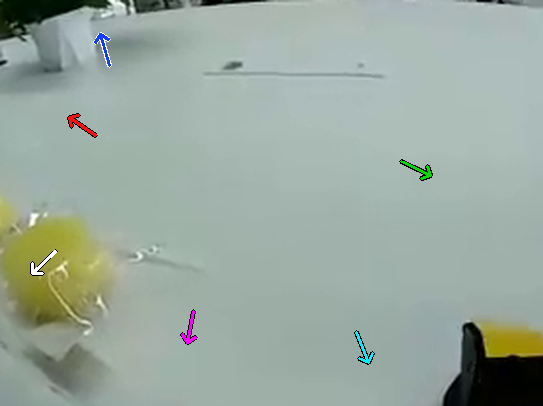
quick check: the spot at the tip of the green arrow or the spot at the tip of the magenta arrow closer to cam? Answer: the spot at the tip of the magenta arrow
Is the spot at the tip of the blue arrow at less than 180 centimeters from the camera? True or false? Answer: true
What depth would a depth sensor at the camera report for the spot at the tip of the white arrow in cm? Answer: around 24.7 centimeters
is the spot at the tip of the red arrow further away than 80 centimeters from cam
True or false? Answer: false
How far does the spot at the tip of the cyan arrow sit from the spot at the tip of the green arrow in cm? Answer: around 19.5 centimeters
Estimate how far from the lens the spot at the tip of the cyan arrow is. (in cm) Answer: around 22.1 centimeters
